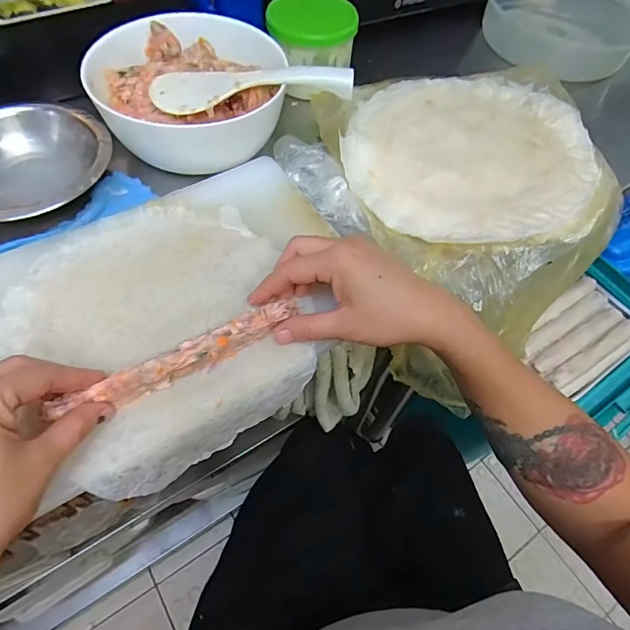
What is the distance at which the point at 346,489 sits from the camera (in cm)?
60.2

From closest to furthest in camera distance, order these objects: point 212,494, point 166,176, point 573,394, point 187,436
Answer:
point 187,436, point 166,176, point 573,394, point 212,494

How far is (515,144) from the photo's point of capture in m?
0.45

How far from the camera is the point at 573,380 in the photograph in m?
0.62

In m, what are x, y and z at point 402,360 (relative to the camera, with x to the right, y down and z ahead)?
(0.088, 0.045, 0.432)

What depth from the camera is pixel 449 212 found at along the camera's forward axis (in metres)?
0.40

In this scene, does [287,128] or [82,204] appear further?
[287,128]

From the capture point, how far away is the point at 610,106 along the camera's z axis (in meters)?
0.75

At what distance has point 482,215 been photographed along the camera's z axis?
397mm

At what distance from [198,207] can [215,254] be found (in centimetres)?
5.6

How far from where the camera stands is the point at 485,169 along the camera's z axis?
43.4 cm

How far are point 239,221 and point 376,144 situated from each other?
16.4 cm

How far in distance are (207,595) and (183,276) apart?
39.7cm

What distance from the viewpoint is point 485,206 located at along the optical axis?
40.6cm

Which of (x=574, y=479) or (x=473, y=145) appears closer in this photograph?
(x=574, y=479)

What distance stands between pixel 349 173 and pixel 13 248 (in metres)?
0.30

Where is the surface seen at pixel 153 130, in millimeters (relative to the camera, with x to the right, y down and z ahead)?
(-147, -167, 392)

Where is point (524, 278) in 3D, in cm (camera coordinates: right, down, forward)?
(18.4, -3.2, 38.1)

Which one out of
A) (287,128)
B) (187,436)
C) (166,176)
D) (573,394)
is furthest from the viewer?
(573,394)

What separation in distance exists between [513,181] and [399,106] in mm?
149

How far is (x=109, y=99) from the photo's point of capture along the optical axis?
0.42m

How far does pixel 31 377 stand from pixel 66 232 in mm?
178

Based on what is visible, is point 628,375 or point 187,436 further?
point 628,375
